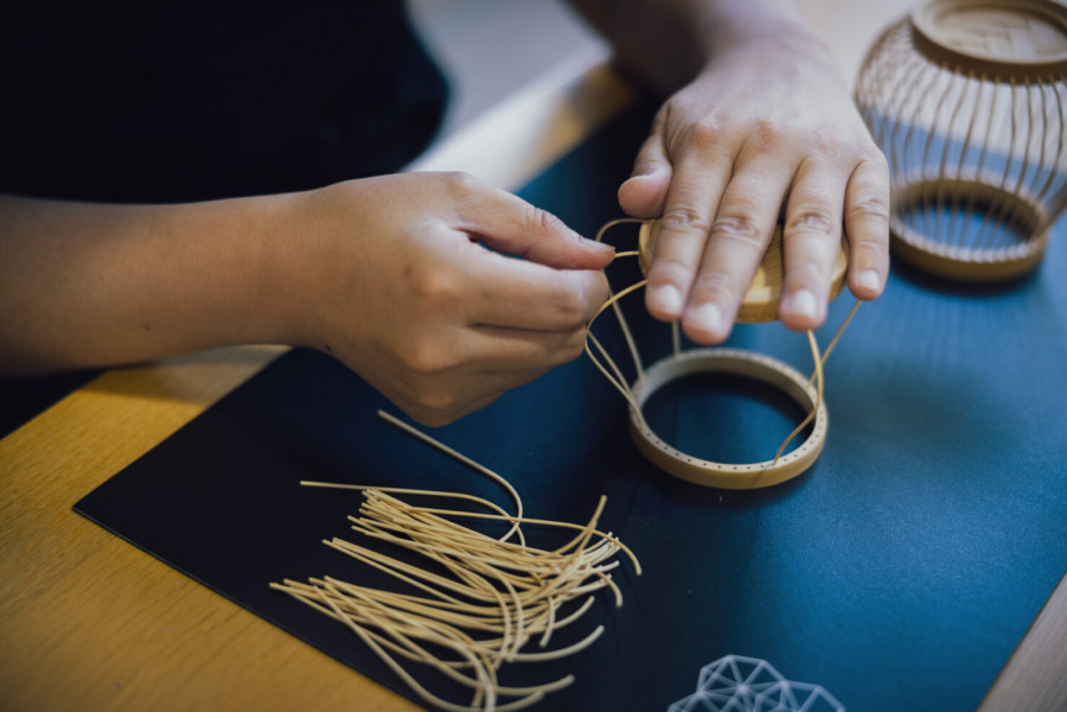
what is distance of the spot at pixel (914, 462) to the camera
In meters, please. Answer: 0.45 m.
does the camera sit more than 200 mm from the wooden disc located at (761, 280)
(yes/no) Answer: Yes.
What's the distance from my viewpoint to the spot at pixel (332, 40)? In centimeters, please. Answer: 61 cm.
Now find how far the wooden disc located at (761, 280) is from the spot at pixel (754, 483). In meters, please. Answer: 0.09 m.
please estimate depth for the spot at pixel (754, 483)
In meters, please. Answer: 0.44 m.
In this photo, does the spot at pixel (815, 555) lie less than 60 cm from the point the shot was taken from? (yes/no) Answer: Yes.
